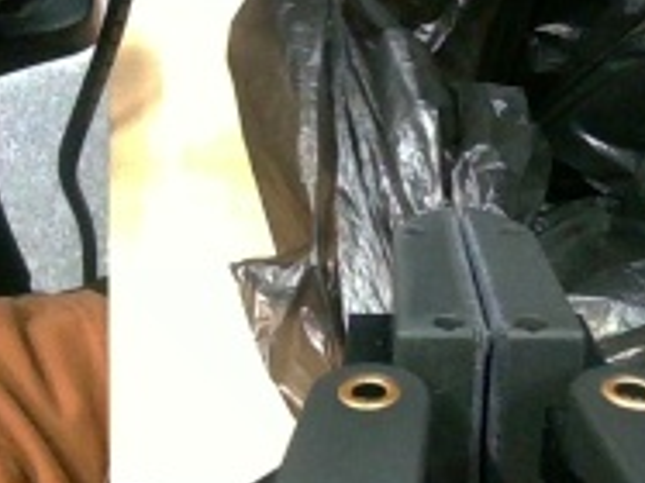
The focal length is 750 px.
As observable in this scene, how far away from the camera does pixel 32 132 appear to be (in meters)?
1.500

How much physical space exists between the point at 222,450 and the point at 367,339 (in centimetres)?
24.1

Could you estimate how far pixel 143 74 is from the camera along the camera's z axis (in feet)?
1.564

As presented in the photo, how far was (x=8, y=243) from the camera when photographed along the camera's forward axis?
56.8 cm

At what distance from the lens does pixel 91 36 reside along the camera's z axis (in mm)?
430

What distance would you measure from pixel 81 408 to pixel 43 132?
1.228 m

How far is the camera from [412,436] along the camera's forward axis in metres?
0.067

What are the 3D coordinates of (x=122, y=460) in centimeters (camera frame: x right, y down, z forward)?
(-8.4, 9.3, 32.2)

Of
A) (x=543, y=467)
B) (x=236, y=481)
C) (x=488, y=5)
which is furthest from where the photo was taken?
(x=236, y=481)

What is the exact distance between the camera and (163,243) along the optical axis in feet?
1.285

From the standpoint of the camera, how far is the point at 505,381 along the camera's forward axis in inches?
3.15

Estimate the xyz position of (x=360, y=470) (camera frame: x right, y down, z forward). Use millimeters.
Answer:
(3, 19, 63)

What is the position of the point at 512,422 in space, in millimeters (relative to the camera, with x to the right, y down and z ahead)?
(21, 20, 81)

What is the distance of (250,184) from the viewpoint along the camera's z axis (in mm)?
405

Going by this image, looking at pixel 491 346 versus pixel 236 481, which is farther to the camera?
pixel 236 481

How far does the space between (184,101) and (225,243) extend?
11.5 centimetres

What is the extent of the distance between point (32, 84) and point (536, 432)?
1.662 metres

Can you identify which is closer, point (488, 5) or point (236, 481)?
point (488, 5)

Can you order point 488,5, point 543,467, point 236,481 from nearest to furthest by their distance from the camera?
1. point 543,467
2. point 488,5
3. point 236,481

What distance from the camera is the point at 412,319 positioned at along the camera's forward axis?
8.3 centimetres

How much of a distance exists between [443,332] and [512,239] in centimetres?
3.0

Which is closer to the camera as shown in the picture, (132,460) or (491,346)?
(491,346)

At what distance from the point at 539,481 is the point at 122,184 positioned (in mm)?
370
